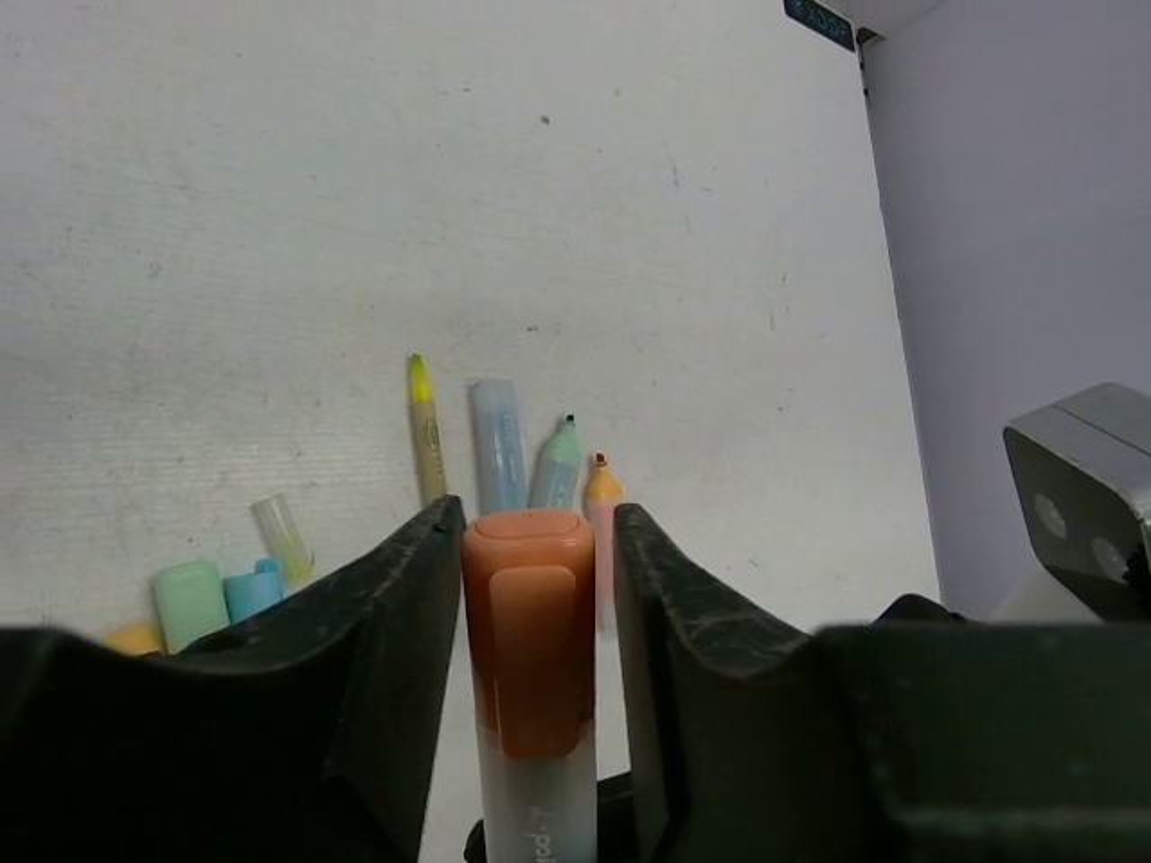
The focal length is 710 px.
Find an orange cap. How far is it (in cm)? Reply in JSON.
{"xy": [529, 558], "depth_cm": 12.0}
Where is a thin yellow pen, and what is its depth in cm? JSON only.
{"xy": [425, 430], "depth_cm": 35.9}
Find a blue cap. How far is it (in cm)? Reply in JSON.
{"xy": [254, 592], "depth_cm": 29.3}
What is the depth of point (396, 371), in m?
0.36
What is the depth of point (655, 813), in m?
0.08
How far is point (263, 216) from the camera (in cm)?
33.6
